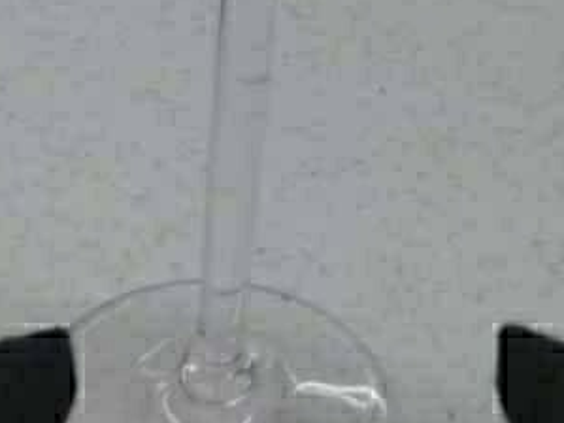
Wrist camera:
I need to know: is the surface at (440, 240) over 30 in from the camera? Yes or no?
no
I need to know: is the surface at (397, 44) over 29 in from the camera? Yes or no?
no
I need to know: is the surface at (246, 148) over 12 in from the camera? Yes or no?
no
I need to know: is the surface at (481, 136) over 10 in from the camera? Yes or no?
yes
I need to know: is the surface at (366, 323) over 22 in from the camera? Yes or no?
no
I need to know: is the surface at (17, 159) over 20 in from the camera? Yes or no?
no
